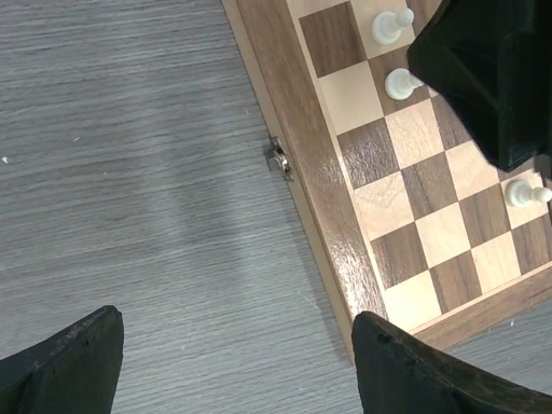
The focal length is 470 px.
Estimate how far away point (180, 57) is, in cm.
24.6
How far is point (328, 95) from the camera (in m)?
0.242
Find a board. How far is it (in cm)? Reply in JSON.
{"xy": [442, 259], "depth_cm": 27.4}
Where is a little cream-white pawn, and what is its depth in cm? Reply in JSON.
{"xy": [400, 83], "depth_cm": 24.4}
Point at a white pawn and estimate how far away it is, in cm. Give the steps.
Location: (387, 26)
Opposite edges: (372, 26), (409, 26)
Apparent size = 409 - 372 = 37 px
Physical size ≈ 1.9 cm
Depth = focal length * physical size / apparent size = 470 * 1.9 / 37 = 24.1 cm
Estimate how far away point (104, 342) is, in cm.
12.9
